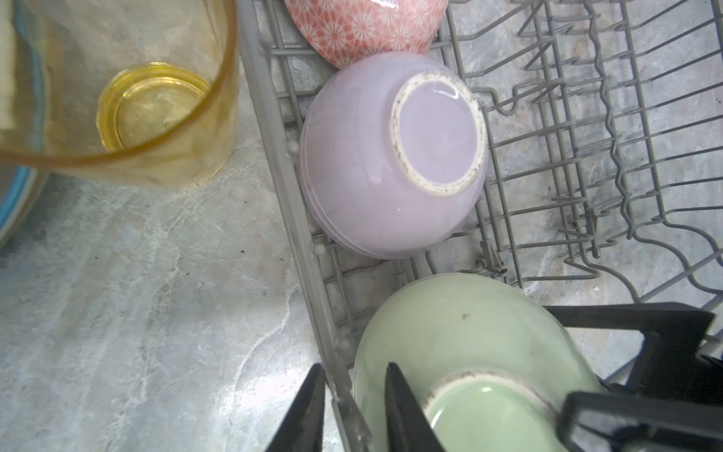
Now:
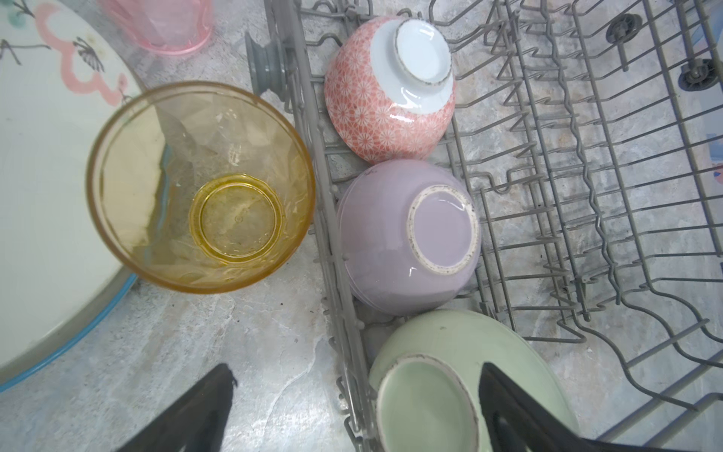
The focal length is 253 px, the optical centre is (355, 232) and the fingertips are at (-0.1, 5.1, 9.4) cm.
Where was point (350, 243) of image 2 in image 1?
[321, 167]
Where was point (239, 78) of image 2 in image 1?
out of view
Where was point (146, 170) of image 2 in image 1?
out of view
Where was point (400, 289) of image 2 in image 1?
[388, 226]
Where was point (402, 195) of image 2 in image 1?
[382, 90]
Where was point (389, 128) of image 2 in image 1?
[364, 10]
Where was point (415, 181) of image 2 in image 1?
[399, 71]
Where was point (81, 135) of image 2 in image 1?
out of view
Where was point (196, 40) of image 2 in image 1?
out of view
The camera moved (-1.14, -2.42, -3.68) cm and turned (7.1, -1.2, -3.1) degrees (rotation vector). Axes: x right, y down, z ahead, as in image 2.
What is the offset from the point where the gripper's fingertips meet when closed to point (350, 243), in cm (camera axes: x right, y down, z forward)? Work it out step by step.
Same point in image 1: (321, 167)
Lens distortion: small, but non-square pixels can throw off triangulation
Estimated depth ≈ 16.4 cm
Right of the camera = (x - centre x) × depth / focal length = (350 - 355) × 16.4 / 253 = -0.3 cm
Down from the camera = (y - centre y) × depth / focal length = (243 - 232) × 16.4 / 253 = 0.7 cm
From the fingertips = (right, down, depth) - fingertips = (-0.3, 0.7, 16.4) - (-0.1, 5.1, 9.4) = (-0.2, -4.4, 7.0) cm
Between the fingers? no
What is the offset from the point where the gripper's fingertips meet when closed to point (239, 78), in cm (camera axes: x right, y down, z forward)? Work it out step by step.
Same point in image 1: out of view, so can't triangulate
Estimated depth ≈ 20.1 cm
Right of the camera ≈ -9.2 cm
Down from the camera ≈ -11.4 cm
From the fingertips = (right, down, depth) - fingertips = (-9.2, -11.4, 20.1) - (-0.1, 5.1, 9.4) = (-9.1, -16.5, 10.7) cm
Between the fingers? no
